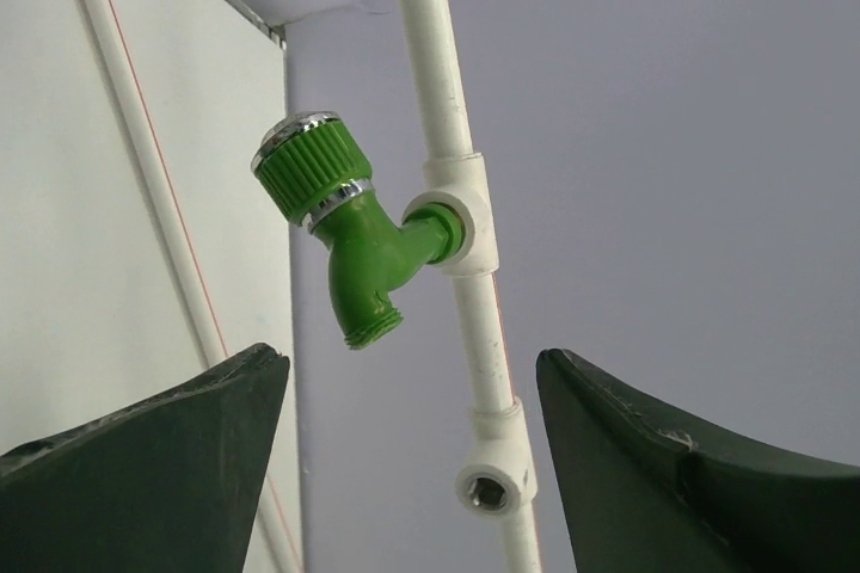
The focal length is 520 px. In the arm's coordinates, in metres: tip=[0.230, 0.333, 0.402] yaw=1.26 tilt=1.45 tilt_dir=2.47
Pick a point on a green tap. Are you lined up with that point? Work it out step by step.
Green tap: pixel (364, 256)
Where the gripper would land, going straight down: left of the picture
Offset right in the picture ≈ 0.007 m
Offset up in the picture ≈ 0.033 m
Picture right, in the arm's axes = (cos(yaw), sin(yaw)) = (cos(1.26), sin(1.26)) = (0.306, 0.952)
Picture up, in the arm's axes = (-sin(yaw), cos(yaw)) = (-0.952, 0.306)
Move = offset right · picture right + offset up · picture up = 0.007 · (0.306, 0.952) + 0.033 · (-0.952, 0.306) = (-0.029, 0.017) m
New position = tip + move = (0.230, 0.333) + (-0.029, 0.017) = (0.201, 0.350) m
Distance to move = √((-0.029)² + 0.017²) = 0.034 m
Lined up (within 0.02 m)? 0.034 ≥ 0.02, so no
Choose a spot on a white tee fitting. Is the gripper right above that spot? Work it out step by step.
White tee fitting: pixel (481, 232)
Where the gripper would land, going straight down: left of the picture
Offset right in the picture ≈ 0.091 m
Offset up in the picture ≈ 0.073 m
Picture right, in the arm's axes = (cos(yaw), sin(yaw)) = (cos(1.26), sin(1.26)) = (0.306, 0.952)
Picture up, in the arm's axes = (-sin(yaw), cos(yaw)) = (-0.952, 0.306)
Move = offset right · picture right + offset up · picture up = 0.091 · (0.306, 0.952) + 0.073 · (-0.952, 0.306) = (-0.042, 0.109) m
New position = tip + move = (0.230, 0.333) + (-0.042, 0.109) = (0.188, 0.442) m
Distance to move = √((-0.042)² + 0.109²) = 0.117 m
Lined up (within 0.02 m)? 0.117 ≥ 0.02, so no
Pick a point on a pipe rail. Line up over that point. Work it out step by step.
Pipe rail: pixel (432, 72)
Where the gripper would land, going straight down: left of the picture
Offset right in the picture ≈ 0.060 m
Offset up in the picture ≈ 0.147 m
Picture right, in the arm's axes = (cos(yaw), sin(yaw)) = (cos(1.26), sin(1.26)) = (0.306, 0.952)
Picture up, in the arm's axes = (-sin(yaw), cos(yaw)) = (-0.952, 0.306)
Move = offset right · picture right + offset up · picture up = 0.060 · (0.306, 0.952) + 0.147 · (-0.952, 0.306) = (-0.122, 0.102) m
New position = tip + move = (0.230, 0.333) + (-0.122, 0.102) = (0.108, 0.435) m
Distance to move = √((-0.122)² + 0.102²) = 0.159 m
Lined up already (within 0.02 m)? 0.159 ≥ 0.02, so no
